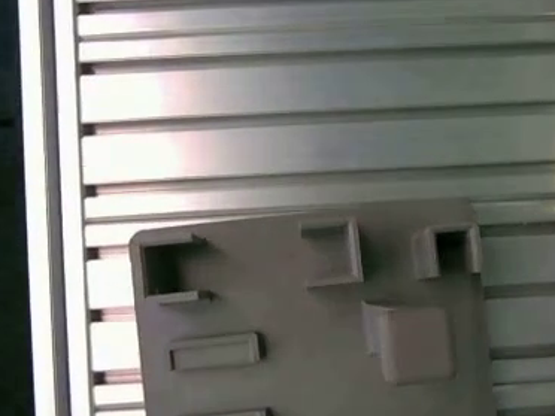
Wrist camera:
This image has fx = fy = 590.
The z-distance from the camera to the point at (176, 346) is 13.9 inches.
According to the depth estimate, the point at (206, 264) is 14.6 inches from the camera.
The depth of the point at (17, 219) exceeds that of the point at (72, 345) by 33.9 inches.
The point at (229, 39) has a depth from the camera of 15.6 inches.
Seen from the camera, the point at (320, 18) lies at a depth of 15.6 inches.
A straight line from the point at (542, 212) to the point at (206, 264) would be 8.6 inches long.
